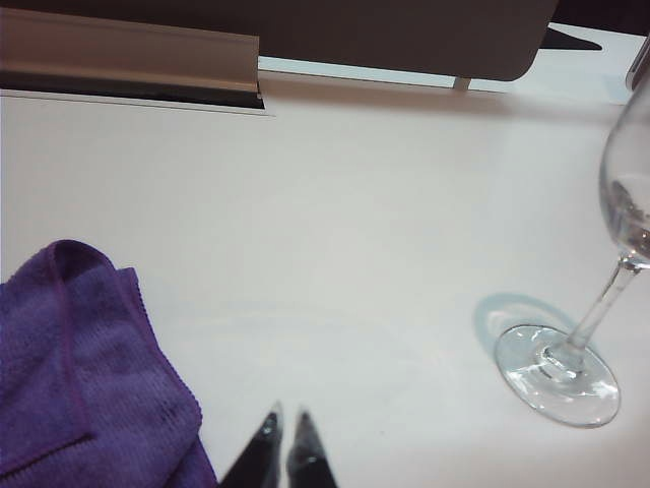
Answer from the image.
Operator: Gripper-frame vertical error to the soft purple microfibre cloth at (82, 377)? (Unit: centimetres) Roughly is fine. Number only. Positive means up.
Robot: -8
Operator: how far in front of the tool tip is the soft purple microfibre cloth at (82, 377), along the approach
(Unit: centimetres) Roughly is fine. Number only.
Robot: 10
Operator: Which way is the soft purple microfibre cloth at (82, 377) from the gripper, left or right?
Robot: left
